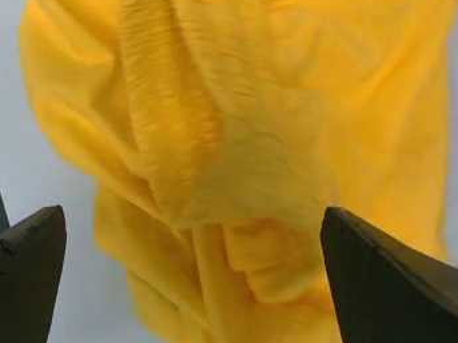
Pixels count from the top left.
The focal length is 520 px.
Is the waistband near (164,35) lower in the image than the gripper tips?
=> No.
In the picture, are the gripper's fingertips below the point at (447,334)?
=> No.
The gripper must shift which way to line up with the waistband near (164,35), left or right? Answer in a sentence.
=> It's left for the waistband near (164,35).
